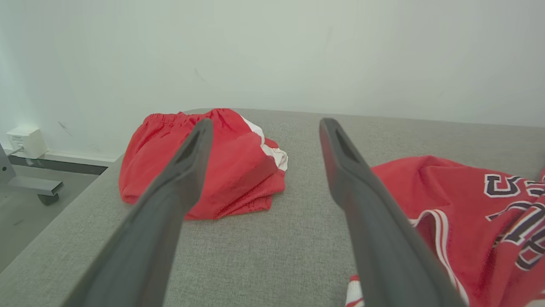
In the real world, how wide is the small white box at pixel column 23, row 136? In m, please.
0.100 m
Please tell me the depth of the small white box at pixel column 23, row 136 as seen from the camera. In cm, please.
78.4 cm
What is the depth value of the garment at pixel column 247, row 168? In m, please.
0.268 m
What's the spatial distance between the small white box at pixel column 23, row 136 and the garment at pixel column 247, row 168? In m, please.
0.887 m
